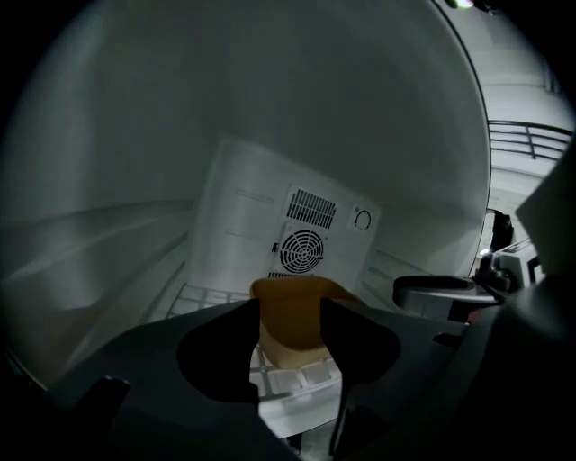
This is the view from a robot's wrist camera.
Is there a round fan grille in view? Yes or no? Yes
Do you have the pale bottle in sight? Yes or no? No
Say whether the spot at pixel column 292, row 154 is located less than 14 cm from the camera that shot this. Yes or no? No
